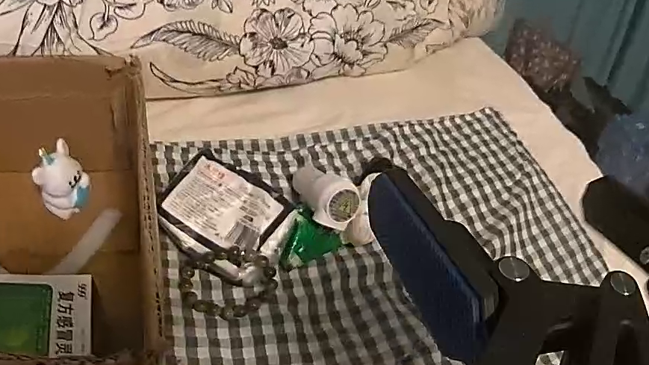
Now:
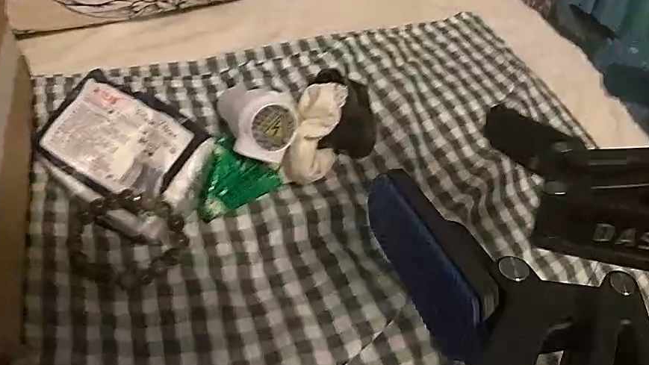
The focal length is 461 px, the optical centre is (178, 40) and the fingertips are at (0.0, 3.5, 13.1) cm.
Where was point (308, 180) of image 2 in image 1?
[361, 242]
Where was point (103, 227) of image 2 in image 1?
[208, 272]
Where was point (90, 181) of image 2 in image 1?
[202, 237]
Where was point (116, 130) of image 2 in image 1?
[223, 199]
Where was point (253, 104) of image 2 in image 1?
[330, 188]
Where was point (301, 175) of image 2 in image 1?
[357, 239]
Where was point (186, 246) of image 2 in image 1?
[275, 289]
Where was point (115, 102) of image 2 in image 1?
[222, 177]
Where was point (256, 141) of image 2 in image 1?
[330, 215]
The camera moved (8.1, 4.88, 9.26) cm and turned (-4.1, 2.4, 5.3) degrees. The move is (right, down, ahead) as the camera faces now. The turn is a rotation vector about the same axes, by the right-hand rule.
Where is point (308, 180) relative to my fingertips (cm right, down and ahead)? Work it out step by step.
In image 1: (361, 242)
Lens distortion: too large to triangulate
Depth ≈ 31.3 cm
Right of the camera ≈ 9.4 cm
Down from the camera ≈ 10.1 cm
From the fingertips = (right, down, depth) - fingertips = (9.4, 10.1, 31.3) - (0.0, 3.5, 13.1) = (9.4, 6.6, 18.2) cm
Would the fingertips close on that exact spot? no
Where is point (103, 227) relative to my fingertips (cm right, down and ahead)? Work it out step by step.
In image 1: (208, 272)
Lens distortion: too large to triangulate
Depth ≈ 29.9 cm
Right of the camera ≈ -5.2 cm
Down from the camera ≈ 13.0 cm
From the fingertips = (right, down, depth) - fingertips = (-5.2, 13.0, 29.9) - (0.0, 3.5, 13.1) = (-5.2, 9.5, 16.8) cm
Would the fingertips close on that exact spot? no
